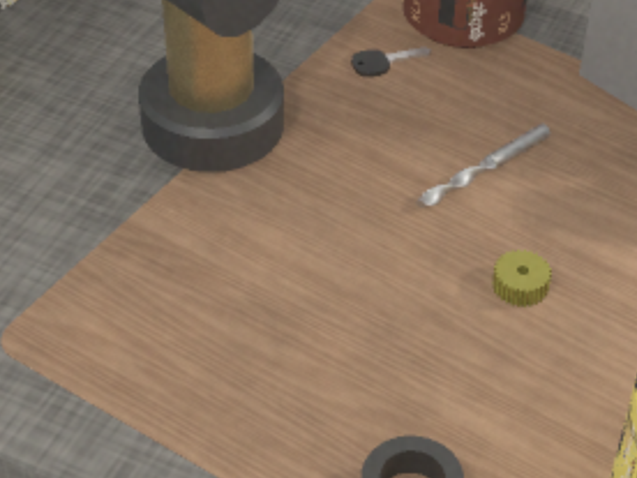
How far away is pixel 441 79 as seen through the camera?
95.9 cm

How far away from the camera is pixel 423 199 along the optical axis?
871 mm

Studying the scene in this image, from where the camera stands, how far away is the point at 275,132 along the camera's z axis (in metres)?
0.899

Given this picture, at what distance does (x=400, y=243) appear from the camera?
2.808 feet
